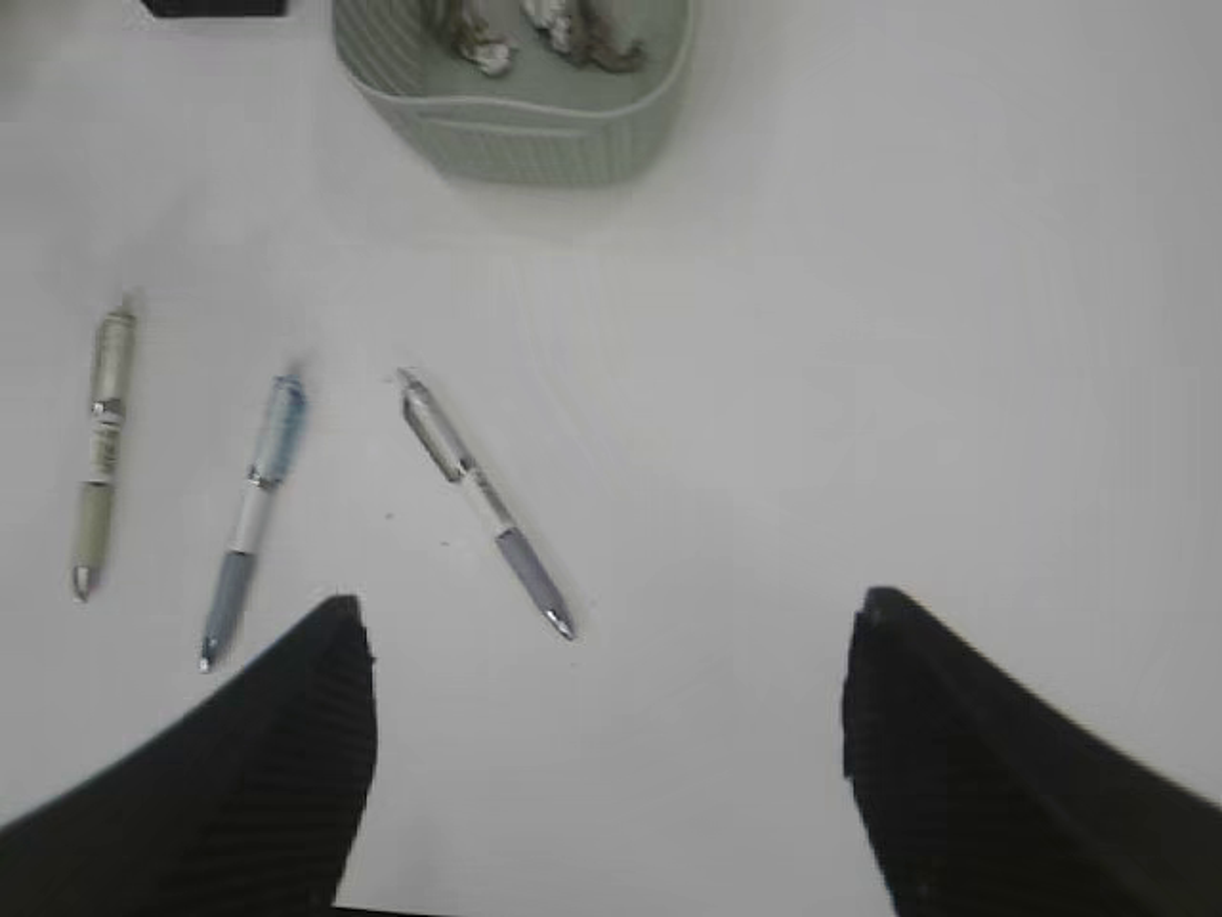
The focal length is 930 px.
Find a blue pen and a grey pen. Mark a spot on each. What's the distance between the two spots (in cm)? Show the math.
Blue pen: pixel (251, 516), depth ≈ 43.7 cm
Grey pen: pixel (482, 501), depth ≈ 43.2 cm
Gap in the image plane ≈ 10.8 cm
Depth gap = 43.7 - 43.2 = 0.5 cm
Distance = √(gap in the image plane² + depth gap²) = √(10.8² + 0.5²) = 10.8 cm
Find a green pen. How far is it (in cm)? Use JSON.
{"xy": [102, 449], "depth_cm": 44.7}
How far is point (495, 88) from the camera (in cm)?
47.6
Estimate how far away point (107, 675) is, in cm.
43.6
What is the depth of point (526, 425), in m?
0.445
